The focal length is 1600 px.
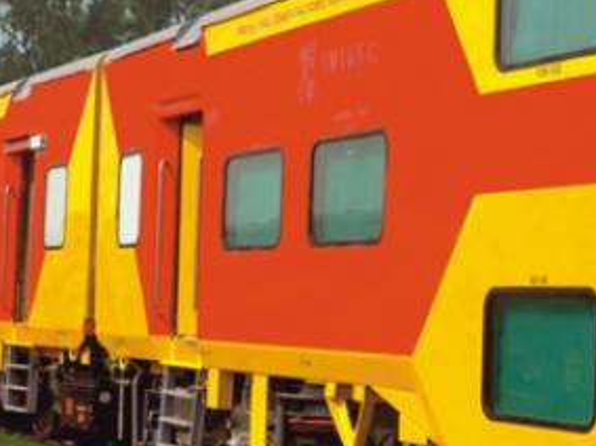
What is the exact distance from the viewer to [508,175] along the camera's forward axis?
31.4 feet

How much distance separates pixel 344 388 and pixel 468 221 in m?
2.33

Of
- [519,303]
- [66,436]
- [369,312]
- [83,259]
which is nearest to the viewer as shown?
[519,303]

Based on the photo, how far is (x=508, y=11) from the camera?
9795 mm

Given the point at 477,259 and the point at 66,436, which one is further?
the point at 66,436

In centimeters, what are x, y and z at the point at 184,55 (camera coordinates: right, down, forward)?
(-105, -155, 1475)

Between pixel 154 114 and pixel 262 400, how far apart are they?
11.5 ft

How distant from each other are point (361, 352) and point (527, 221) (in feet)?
7.41

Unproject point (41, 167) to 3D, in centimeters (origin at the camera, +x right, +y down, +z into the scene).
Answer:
(-295, -64, 1826)

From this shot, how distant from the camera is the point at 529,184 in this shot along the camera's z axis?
9.39 m

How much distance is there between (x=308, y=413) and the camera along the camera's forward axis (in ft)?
41.9

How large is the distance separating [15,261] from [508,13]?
1053 centimetres

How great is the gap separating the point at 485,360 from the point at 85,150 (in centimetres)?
830

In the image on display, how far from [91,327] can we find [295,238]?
5185 mm

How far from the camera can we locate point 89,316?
55.3 ft

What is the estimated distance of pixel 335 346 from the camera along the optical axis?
1162 centimetres

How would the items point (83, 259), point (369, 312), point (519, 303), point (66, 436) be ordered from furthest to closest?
point (66, 436), point (83, 259), point (369, 312), point (519, 303)

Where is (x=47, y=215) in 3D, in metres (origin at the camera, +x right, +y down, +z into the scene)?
(-2.82, -0.08, 17.91)

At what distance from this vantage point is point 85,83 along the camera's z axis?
56.7 feet

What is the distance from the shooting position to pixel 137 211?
15690 mm

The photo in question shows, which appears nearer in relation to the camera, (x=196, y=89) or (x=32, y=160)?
(x=196, y=89)

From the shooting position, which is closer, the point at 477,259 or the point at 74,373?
the point at 477,259

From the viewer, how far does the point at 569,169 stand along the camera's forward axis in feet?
29.7
